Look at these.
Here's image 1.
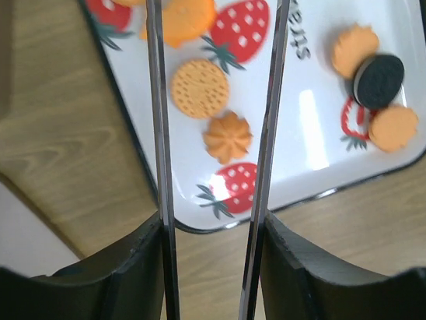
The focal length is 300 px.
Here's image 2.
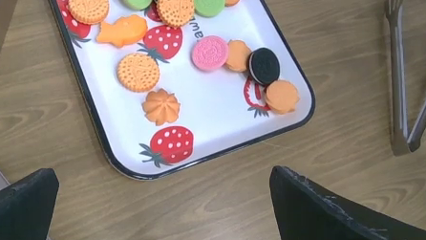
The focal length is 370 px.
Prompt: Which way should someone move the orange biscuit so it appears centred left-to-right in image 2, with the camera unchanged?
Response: right

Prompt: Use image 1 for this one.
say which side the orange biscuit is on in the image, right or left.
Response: right

